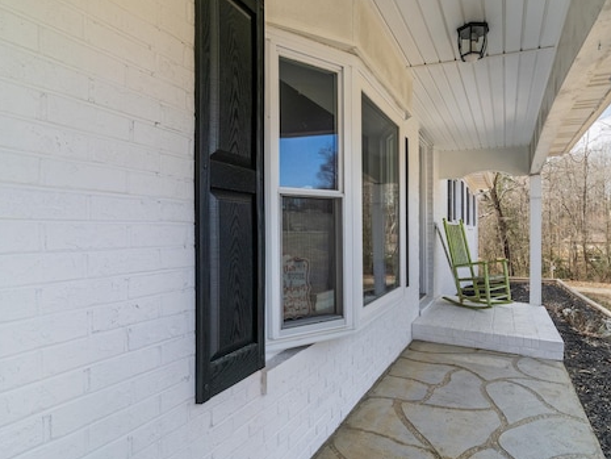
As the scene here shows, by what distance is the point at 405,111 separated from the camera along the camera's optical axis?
3.20 metres

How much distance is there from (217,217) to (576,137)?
4.78 metres

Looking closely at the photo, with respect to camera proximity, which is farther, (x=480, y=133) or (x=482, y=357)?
(x=480, y=133)

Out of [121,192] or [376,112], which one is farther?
[376,112]

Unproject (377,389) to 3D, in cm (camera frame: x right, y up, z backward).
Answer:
(61, -135, -307)

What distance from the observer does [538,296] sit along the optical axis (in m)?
5.34

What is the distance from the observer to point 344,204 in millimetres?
2176

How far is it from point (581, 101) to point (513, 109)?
0.92m

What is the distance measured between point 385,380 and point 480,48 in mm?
2726

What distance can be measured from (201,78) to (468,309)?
497 cm

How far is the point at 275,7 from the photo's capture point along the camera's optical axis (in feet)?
5.91

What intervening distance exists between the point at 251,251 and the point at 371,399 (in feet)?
6.47

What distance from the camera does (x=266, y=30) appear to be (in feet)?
5.85

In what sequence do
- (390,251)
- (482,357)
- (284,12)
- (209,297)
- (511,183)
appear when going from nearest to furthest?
1. (209,297)
2. (284,12)
3. (390,251)
4. (482,357)
5. (511,183)

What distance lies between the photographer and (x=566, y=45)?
2.15 metres

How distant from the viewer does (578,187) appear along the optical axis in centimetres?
1076

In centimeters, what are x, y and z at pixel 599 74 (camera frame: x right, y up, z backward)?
(204, 107, -244)

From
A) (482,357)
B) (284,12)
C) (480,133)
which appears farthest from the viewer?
(480,133)

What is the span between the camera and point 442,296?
587 cm

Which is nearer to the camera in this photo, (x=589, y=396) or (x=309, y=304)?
(x=309, y=304)

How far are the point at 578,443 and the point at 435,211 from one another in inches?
151

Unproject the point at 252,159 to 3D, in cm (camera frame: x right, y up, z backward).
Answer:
(-22, 29, -159)

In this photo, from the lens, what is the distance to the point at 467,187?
875cm
